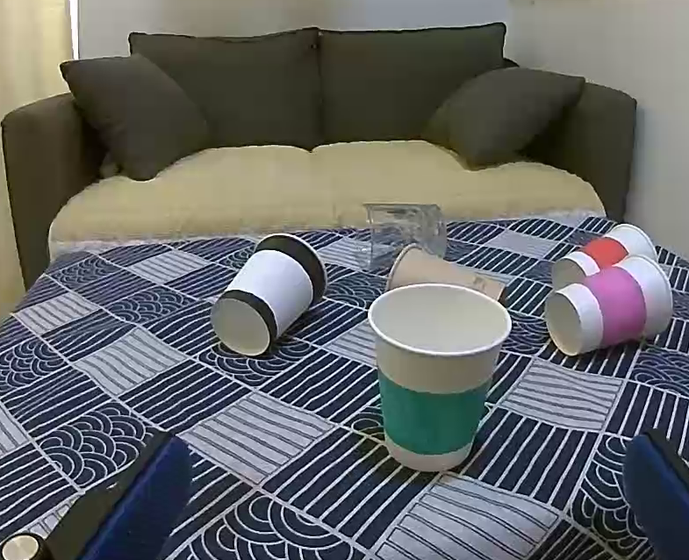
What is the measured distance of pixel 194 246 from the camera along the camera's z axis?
66.5cm

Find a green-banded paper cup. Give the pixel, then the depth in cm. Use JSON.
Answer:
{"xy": [438, 379], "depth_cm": 26.2}

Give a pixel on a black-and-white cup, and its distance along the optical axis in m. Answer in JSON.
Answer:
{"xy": [269, 295], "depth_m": 0.417}

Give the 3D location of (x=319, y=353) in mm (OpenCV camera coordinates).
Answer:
(-20, 58, 432)

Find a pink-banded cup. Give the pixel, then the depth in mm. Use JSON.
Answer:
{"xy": [611, 305], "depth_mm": 384}

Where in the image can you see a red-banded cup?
(606, 254)

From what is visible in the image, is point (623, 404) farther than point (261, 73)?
No

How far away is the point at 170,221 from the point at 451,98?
0.786 meters

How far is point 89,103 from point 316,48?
670 mm

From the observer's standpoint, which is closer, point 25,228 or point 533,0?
point 25,228

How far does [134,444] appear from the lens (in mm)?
323

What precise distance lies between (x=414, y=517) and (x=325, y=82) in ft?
4.477

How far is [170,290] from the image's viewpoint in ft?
1.793

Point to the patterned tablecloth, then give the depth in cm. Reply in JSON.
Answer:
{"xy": [267, 490], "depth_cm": 28.7}

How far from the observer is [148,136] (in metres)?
1.120

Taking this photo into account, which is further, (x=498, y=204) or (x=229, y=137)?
(x=229, y=137)

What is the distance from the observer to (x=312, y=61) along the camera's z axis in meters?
1.430

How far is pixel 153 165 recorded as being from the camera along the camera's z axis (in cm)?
111.3

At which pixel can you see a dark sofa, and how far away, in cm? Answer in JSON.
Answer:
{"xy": [320, 119], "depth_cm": 147.6}

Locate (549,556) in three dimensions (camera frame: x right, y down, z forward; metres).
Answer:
(0.112, 0.158, 0.263)

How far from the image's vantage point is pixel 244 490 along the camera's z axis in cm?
28.7

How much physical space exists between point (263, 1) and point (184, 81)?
379mm

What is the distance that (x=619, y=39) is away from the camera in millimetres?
1045
